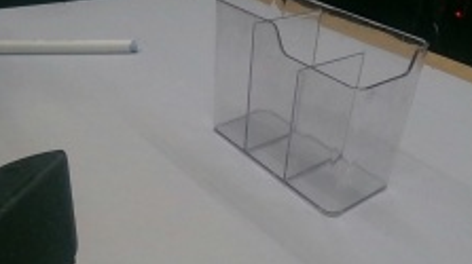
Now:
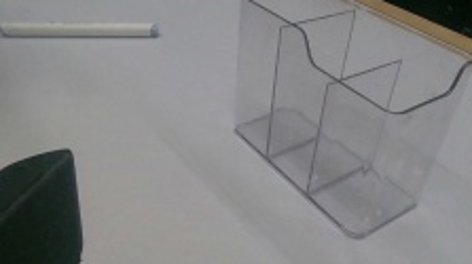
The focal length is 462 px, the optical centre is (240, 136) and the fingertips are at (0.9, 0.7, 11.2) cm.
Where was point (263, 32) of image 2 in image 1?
[238, 30]
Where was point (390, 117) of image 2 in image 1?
[357, 93]
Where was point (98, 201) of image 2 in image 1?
[86, 196]
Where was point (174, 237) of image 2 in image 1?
[161, 224]
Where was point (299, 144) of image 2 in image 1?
[274, 139]
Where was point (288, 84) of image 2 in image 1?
[262, 86]
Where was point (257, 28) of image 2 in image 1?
[232, 27]
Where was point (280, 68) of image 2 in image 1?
[254, 63]
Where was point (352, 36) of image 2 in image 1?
[320, 33]
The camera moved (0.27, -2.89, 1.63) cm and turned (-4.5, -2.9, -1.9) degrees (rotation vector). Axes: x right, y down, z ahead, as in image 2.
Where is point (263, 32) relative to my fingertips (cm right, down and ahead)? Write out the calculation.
Match in image 1: (238, 30)
Lens distortion: small
With the camera's turn undone = (238, 30) rotated by (4.5, 2.9, 1.9) degrees = (266, -9)
Parallax in y = -9 - 32 = -41 px
Pixels from centre = -9 - 136 = -145 px
Depth = (focal length · move down - pixels from centre · move ahead) / parallax = (462 · (-2.89) - (-145) · 1.63) / (-41) = (-1335.18 - (-236.35)) / (-41) = -1098.83 / (-41) = 26.8 cm
Right of the camera = (x - centre x) · depth / focal length = (263 - 240) · 26.8 / 462 = 1.3 cm
Down from the camera = (y - centre y) · depth / focal length = (32 - 136) · 26.8 / 462 = -6.0 cm
From the fingertips = (right, down, depth) - fingertips = (1.3, -6.0, 26.8) - (0.9, 0.7, 11.2) = (0.4, -6.7, 15.6) cm
Between the fingers? no
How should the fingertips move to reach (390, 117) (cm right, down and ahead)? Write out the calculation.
Match in image 1: (357, 93)
Lens distortion: small
With the camera's turn undone = (357, 93) rotated by (4.5, 2.9, 1.9) degrees = (386, 60)
Parallax in y = 60 - 117 = -57 px
Pixels from centre = 60 - 136 = -76 px
Depth = (focal length · move down - pixels from centre · move ahead) / parallax = (462 · (-2.89) - (-76) · 1.63) / (-57) = (-1335.18 - (-123.88)) / (-57) = -1211.3 / (-57) = 21.3 cm
Right of the camera = (x - centre x) · depth / focal length = (390 - 240) · 21.3 / 462 = 6.9 cm
Down from the camera = (y - centre y) · depth / focal length = (117 - 136) · 21.3 / 462 = -0.9 cm
From the fingertips = (right, down, depth) - fingertips = (6.9, -0.9, 21.3) - (0.9, 0.7, 11.2) = (6.0, -1.6, 10.1) cm
Between the fingers? no
